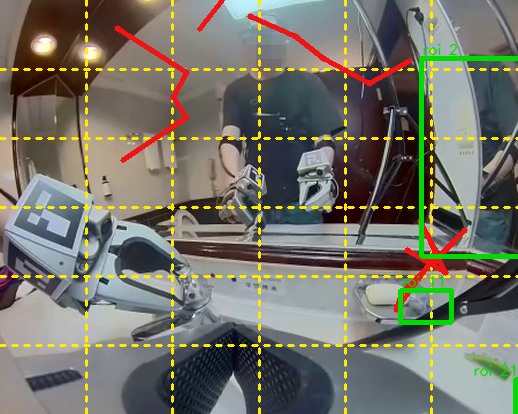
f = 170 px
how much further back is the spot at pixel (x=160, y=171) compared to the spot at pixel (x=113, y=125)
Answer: approximately 0.45 metres
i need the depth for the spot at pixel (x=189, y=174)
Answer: approximately 1.95 metres
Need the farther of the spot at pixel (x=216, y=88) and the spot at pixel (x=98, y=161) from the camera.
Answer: the spot at pixel (x=216, y=88)
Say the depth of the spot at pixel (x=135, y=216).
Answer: approximately 1.34 metres
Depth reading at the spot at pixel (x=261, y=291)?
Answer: approximately 0.31 metres
